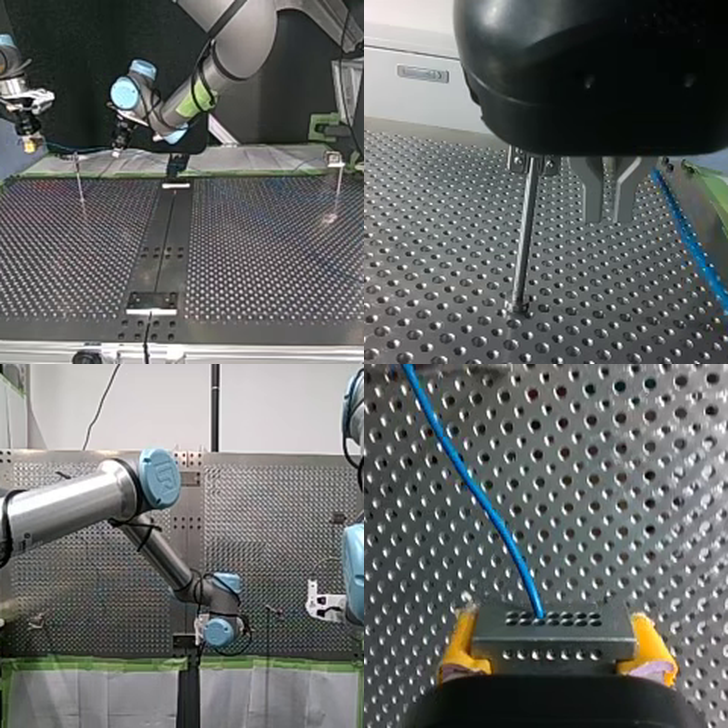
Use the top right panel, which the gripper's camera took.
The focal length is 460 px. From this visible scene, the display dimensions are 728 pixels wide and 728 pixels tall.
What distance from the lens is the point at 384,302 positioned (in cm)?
32.2

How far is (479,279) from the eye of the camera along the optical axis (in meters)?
0.352

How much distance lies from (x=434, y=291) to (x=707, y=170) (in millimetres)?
487

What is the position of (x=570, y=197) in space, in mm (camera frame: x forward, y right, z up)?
(518, 28, -18)

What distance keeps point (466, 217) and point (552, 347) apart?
18.4 centimetres

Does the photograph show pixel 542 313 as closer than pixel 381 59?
Yes

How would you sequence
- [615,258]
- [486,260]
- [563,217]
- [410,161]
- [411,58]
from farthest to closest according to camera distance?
[411,58], [410,161], [563,217], [615,258], [486,260]

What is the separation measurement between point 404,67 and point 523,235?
92.0 cm

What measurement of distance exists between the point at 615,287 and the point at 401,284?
6.37 inches

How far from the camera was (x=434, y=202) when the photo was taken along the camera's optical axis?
1.516 ft

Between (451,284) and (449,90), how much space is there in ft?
2.799

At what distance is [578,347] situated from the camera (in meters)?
0.296

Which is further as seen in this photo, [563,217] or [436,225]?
[563,217]

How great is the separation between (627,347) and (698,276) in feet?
0.410

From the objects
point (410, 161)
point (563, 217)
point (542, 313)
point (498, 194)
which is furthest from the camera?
point (410, 161)

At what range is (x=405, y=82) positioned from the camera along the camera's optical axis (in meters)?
1.124

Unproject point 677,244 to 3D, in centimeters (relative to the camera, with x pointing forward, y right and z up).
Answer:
(44.5, 12.9, -6.2)

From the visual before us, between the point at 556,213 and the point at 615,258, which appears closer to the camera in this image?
the point at 615,258

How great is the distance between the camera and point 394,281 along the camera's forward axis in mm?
340

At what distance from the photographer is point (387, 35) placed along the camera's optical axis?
1152 millimetres

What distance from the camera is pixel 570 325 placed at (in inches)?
12.44

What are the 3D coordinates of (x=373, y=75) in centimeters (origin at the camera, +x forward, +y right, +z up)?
(112.0, -40.3, 25.1)

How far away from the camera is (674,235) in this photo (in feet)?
1.519
